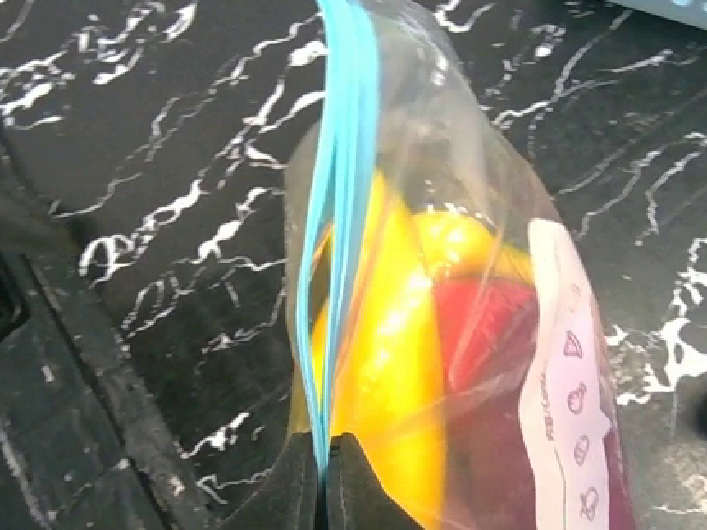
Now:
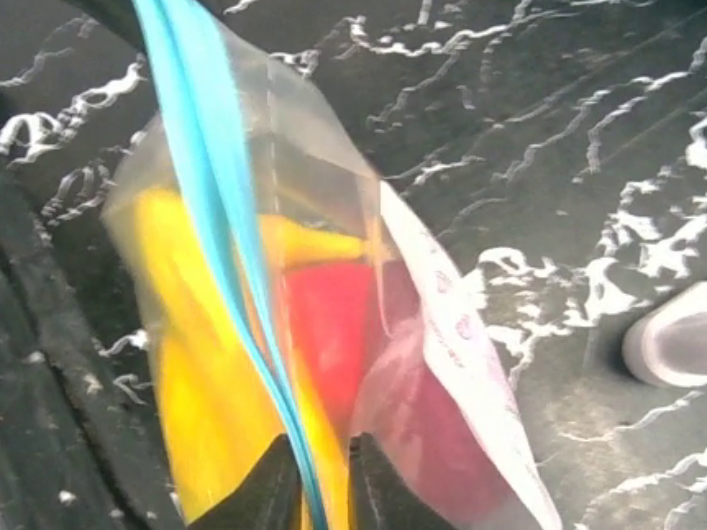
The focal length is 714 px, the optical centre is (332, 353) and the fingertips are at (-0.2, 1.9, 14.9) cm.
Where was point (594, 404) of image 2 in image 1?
[687, 473]
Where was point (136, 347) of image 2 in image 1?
[216, 447]
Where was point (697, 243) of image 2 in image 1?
out of view
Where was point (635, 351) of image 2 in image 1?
out of view
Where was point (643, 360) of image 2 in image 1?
out of view
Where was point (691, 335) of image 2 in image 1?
out of view
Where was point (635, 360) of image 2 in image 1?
out of view
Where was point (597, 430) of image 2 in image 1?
[694, 501]
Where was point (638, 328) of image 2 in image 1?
out of view
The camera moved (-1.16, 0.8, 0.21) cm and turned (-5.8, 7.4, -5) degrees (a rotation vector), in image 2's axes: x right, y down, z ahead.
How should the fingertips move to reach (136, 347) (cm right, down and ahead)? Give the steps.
Match in image 1: (216, 447)
Lens distortion: small
Without the rotation = (216, 447) rotated by (5.8, -7.4, 5) degrees = (115, 361)
Shift in x = 115 - 136 = -21 px
Pixels from centre = 115 - 332 = -217 px
Depth = (focal length * move right - pixels from centre * move ahead) / shift = (714 * (-1.16) - (-217) * 0.21) / (-21) = (-828.24 - (-45.57)) / (-21) = -782.67 / (-21) = 37.3 cm
Right of the camera = (x - centre x) * depth / focal length = (136 - 332) * 37.3 / 714 = -10.2 cm
Down from the camera = (y - centre y) * depth / focal length = (347 - 353) * 37.3 / 714 = -0.3 cm
From the fingertips = (right, down, depth) - fingertips = (-10.2, -0.3, 37.3) - (-0.2, 1.9, 14.9) = (-10.0, -2.2, 22.4) cm
Between the fingers? no
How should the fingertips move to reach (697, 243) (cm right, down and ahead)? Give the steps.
Match in image 1: out of view, so can't triangulate
Depth by eye ~ 34.0 cm
Right of the camera ~ 17.6 cm
Down from the camera ~ -5.3 cm
From the fingertips = (right, down, depth) - fingertips = (17.6, -5.3, 34.0) - (-0.2, 1.9, 14.9) = (17.8, -7.2, 19.1) cm
Between the fingers? no
